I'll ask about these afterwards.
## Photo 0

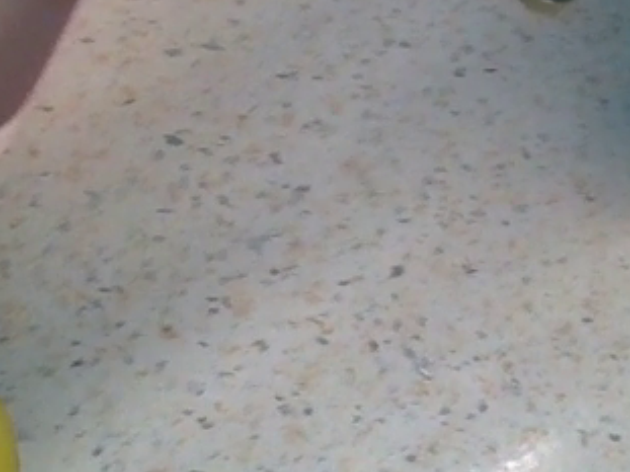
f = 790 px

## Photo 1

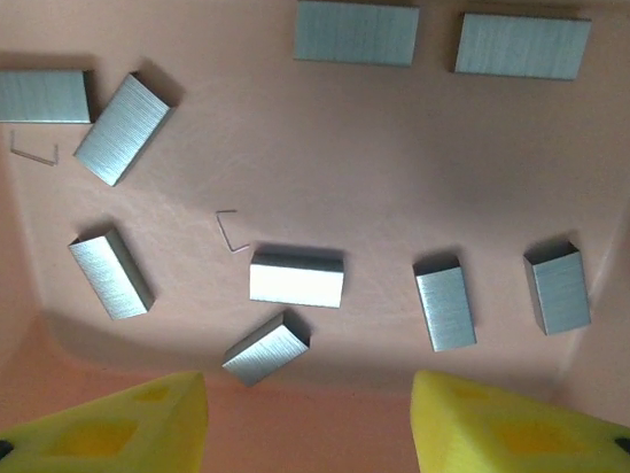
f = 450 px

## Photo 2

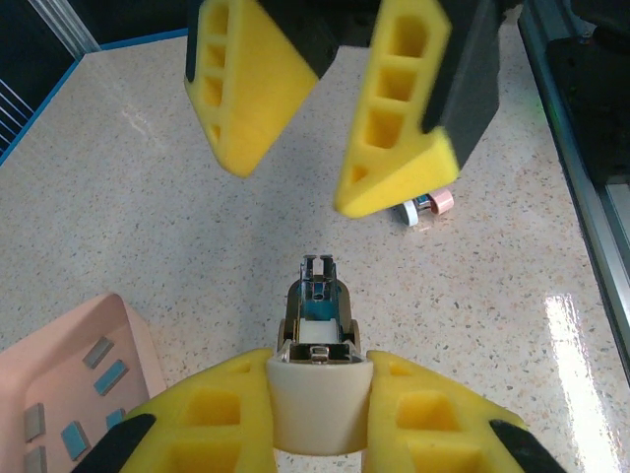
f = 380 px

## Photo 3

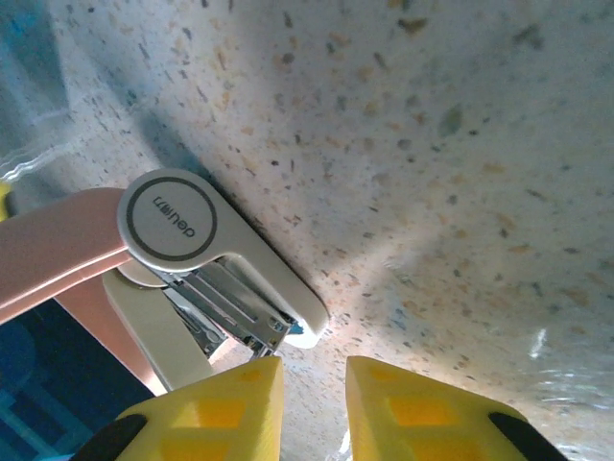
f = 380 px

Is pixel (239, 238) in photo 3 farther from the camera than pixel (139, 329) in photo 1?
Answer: no
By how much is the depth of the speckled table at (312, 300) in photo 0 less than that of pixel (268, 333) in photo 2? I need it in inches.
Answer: 3
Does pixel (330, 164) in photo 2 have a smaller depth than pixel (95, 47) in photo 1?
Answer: no
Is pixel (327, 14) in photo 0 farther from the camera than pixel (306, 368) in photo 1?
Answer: yes
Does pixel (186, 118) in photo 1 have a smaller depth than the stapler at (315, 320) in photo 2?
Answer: yes
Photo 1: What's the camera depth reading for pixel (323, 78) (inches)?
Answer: 4
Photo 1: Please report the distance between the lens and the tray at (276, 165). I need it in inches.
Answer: 4
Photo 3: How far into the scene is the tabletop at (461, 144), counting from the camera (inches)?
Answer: 2
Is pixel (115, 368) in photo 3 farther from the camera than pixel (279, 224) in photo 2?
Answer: yes
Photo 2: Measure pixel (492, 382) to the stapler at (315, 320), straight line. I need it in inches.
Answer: 7
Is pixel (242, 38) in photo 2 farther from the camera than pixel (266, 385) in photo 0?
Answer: no
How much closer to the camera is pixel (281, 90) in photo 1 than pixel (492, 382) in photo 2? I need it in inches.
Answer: 6
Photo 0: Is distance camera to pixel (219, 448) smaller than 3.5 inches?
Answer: no
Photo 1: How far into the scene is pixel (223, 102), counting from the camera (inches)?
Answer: 4
